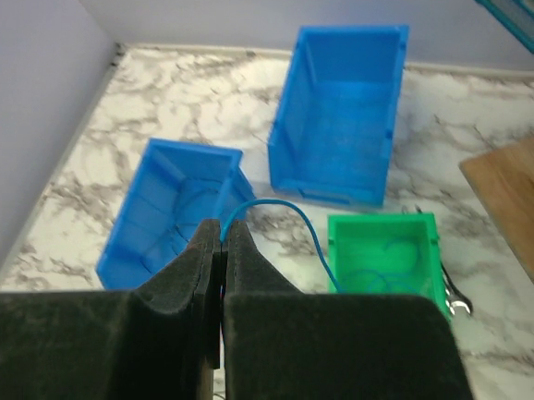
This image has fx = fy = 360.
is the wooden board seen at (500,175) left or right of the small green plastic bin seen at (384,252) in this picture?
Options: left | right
right
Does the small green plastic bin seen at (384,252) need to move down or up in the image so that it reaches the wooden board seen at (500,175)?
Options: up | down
up
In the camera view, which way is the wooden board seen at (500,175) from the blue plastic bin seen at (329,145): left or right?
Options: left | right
right
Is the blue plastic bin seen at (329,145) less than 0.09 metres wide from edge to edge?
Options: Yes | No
No
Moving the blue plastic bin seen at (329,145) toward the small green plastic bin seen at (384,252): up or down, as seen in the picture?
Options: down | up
down
